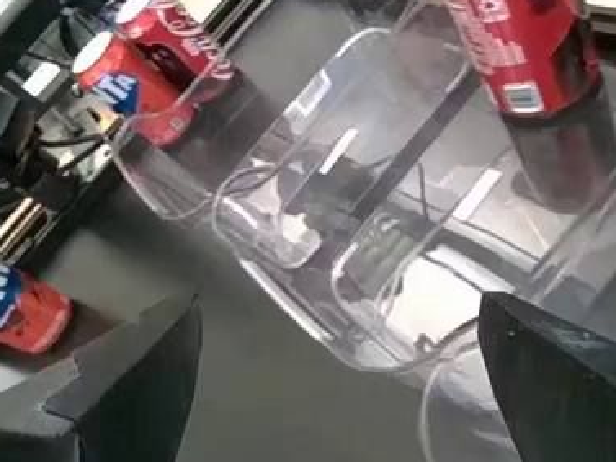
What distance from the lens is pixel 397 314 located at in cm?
32.9

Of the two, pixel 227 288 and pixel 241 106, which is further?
pixel 241 106

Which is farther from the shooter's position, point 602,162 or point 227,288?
point 227,288

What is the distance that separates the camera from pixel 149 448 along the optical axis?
0.252ft

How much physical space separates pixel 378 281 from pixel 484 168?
0.101 meters

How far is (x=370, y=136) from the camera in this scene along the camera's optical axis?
42.4 centimetres

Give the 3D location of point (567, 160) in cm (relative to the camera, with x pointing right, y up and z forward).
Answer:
(15.4, 4.2, 31.9)

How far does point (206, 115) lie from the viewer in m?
0.592

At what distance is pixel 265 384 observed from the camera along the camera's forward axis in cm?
36.1

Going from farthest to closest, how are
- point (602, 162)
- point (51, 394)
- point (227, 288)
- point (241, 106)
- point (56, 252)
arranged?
1. point (56, 252)
2. point (241, 106)
3. point (227, 288)
4. point (602, 162)
5. point (51, 394)

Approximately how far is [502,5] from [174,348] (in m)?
0.259

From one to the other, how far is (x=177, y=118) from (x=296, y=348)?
325 millimetres

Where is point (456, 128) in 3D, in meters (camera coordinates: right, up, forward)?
(0.105, 0.073, 0.379)

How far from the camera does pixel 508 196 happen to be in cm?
32.9

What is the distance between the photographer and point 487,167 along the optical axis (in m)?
0.347

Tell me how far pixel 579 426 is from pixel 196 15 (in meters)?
0.747

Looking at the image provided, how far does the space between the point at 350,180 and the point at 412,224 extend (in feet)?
0.241

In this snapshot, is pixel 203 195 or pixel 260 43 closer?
pixel 203 195

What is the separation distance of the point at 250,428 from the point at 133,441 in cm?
29.7

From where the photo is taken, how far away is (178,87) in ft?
1.878

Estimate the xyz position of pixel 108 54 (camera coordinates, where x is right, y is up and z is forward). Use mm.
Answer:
(-197, 174, 514)

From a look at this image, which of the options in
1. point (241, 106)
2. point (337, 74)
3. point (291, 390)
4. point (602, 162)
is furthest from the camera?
point (241, 106)

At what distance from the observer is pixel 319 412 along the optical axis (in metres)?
0.328
